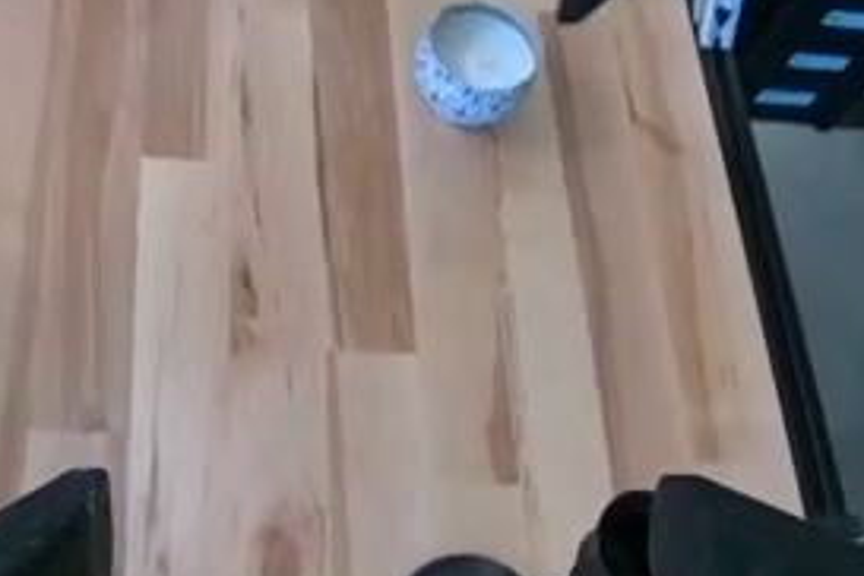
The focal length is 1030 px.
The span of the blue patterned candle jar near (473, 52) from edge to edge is 63 millimetres.
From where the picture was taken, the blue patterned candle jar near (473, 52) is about 533 millimetres away.
